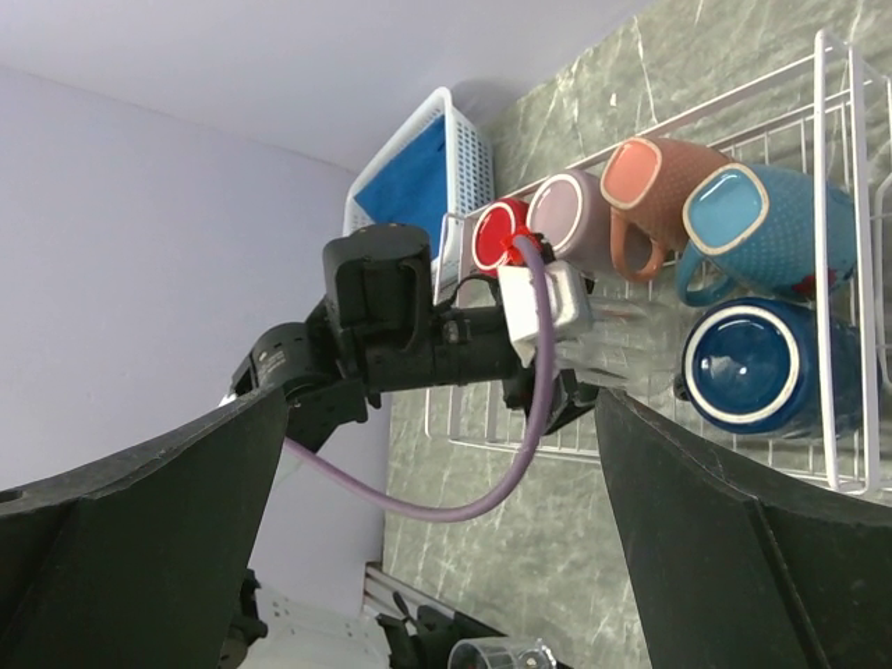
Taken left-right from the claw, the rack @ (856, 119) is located 25.3 cm right.
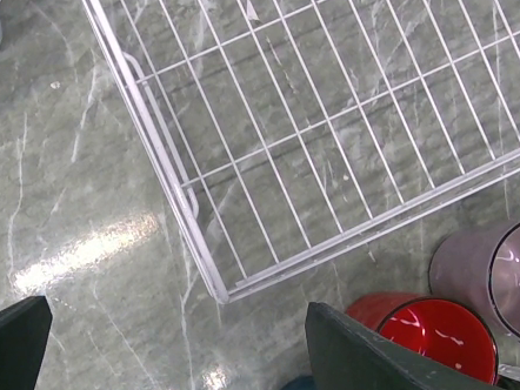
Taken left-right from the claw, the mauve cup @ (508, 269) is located 27.5 cm right.
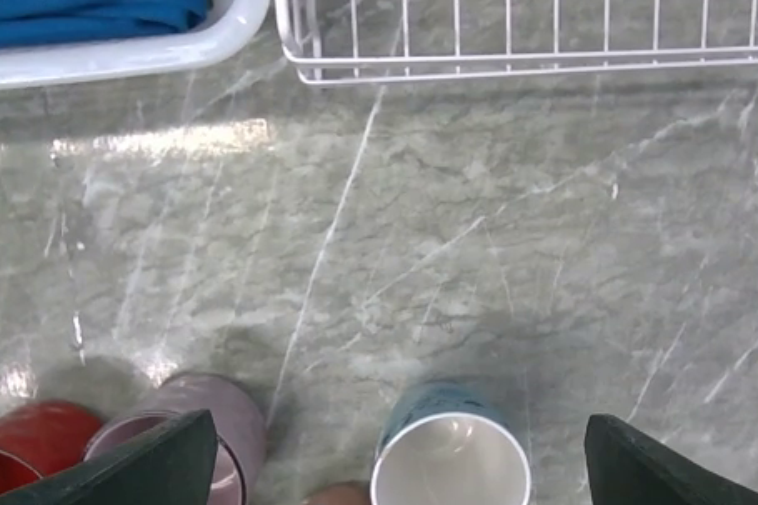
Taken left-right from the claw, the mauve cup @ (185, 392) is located 12.8 cm left.
